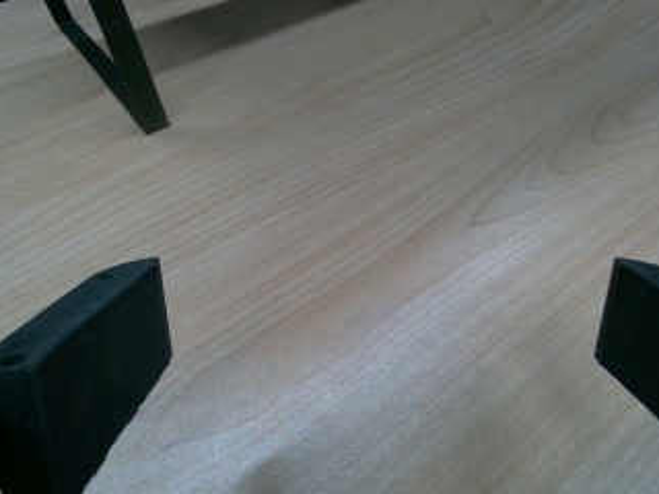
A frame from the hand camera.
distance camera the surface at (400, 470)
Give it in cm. Approximately 13.9 centimeters.
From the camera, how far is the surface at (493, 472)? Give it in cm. Approximately 13.6 centimeters.
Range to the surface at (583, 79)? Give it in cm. Approximately 27.4 centimeters.
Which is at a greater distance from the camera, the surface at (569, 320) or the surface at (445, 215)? The surface at (445, 215).
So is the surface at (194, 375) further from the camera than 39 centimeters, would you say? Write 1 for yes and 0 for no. 0
